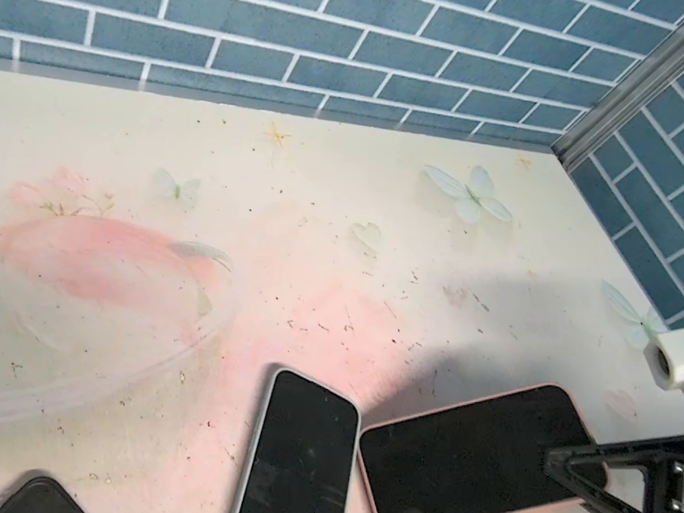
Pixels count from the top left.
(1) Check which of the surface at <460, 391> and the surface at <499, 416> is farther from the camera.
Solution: The surface at <460, 391>
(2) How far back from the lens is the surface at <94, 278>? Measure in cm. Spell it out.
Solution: Thirty-seven centimetres
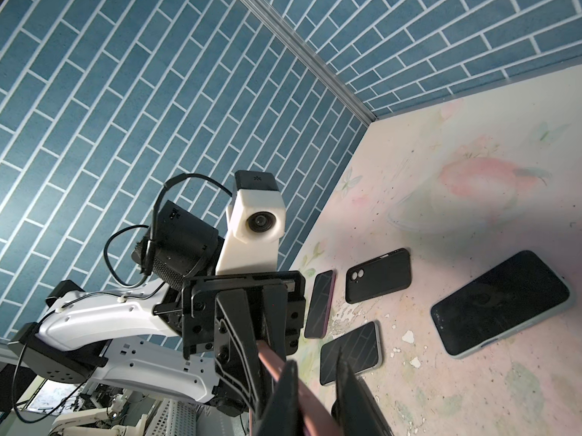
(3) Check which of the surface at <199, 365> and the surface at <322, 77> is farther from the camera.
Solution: The surface at <322, 77>
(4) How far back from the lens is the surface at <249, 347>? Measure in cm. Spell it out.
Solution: Fifteen centimetres
